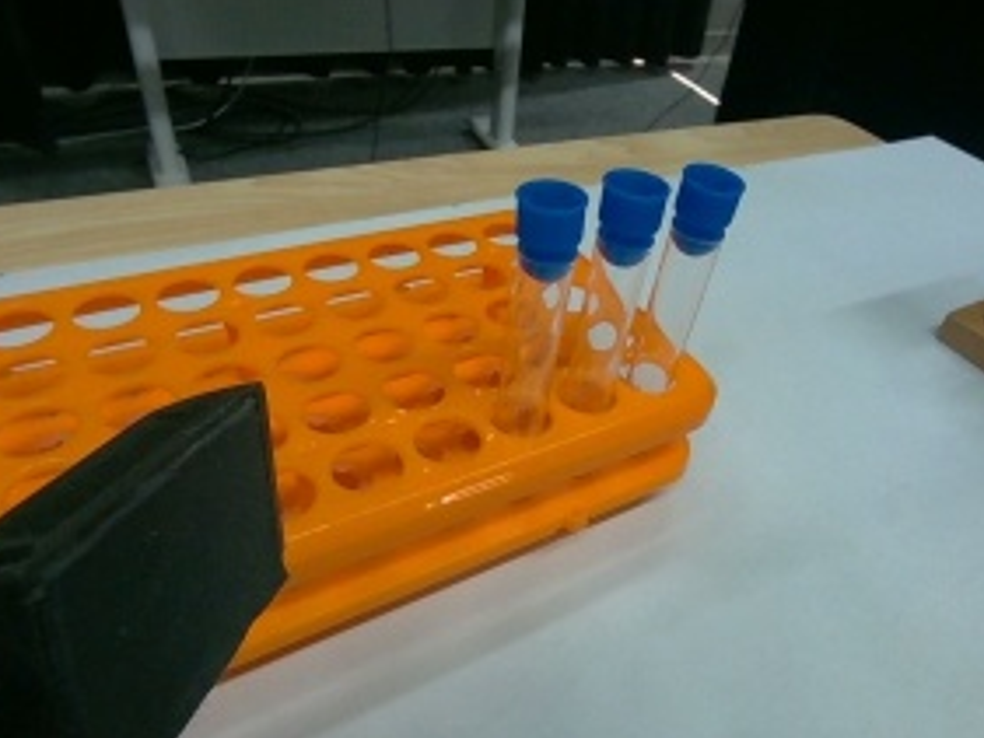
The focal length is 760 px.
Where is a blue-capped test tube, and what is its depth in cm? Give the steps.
Location: (548, 201)
Opposite edges: (508, 305), (564, 310)
Apparent span = √((564 − 508)² + (310 − 305)²) = 56 px
Real span ≈ 1.4 cm
Depth = focal length × real span ÷ apparent span = 760 × 1.4 ÷ 56 = 19.0 cm
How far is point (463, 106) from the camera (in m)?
2.079
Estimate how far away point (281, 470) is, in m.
0.190
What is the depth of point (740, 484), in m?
0.275
